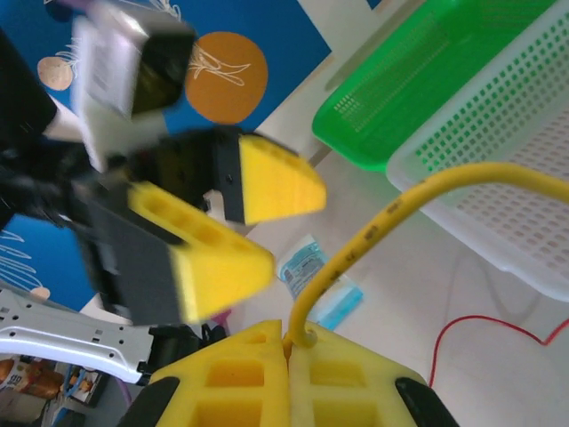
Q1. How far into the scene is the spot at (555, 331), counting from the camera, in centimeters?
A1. Its depth is about 32.2 cm.

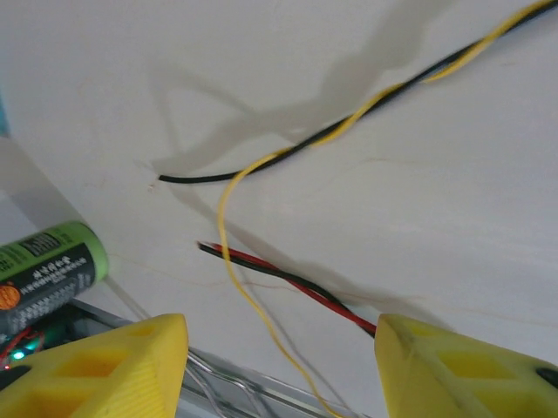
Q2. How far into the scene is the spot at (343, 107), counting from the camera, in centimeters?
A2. Its depth is about 13.6 cm.

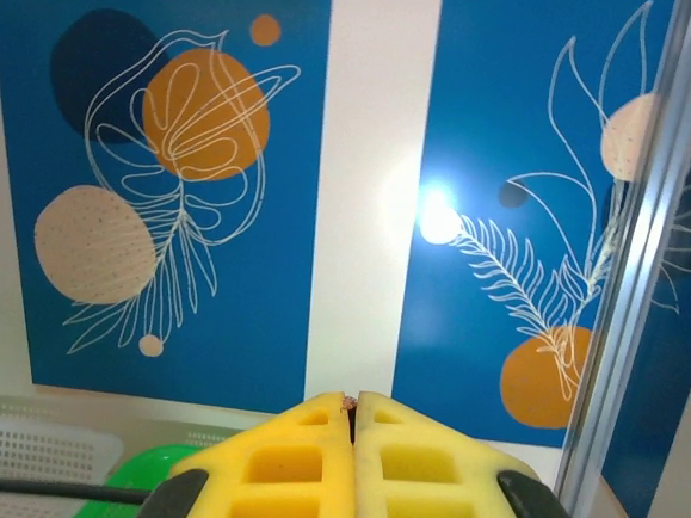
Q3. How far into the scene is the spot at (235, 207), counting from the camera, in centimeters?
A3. Its depth is about 60.7 cm.

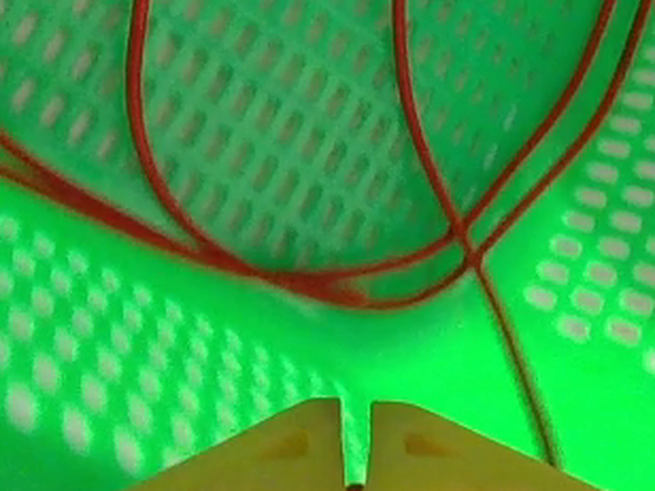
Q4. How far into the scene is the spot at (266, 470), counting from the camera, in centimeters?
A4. Its depth is about 8.0 cm.

